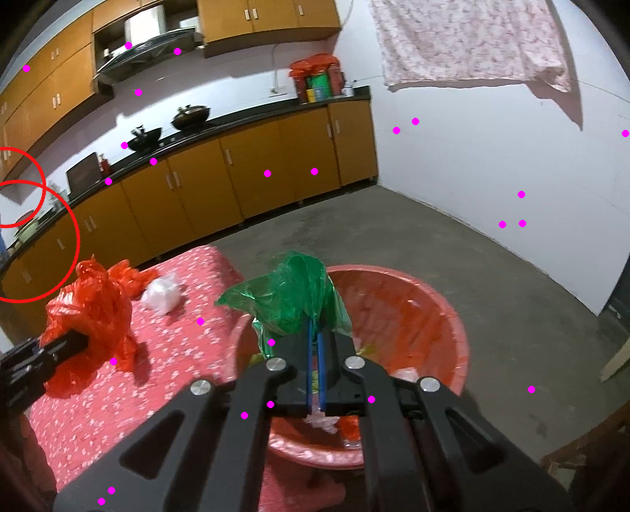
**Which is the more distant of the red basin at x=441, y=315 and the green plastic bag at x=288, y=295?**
the red basin

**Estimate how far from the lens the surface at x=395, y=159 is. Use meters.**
around 1.630 metres

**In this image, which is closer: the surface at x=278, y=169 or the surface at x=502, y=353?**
the surface at x=502, y=353

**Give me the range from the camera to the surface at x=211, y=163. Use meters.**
around 1.413 metres

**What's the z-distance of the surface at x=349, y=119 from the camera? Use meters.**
around 1.599 metres

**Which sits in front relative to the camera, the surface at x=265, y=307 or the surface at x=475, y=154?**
the surface at x=265, y=307

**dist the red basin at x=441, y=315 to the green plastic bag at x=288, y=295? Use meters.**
around 0.234 metres

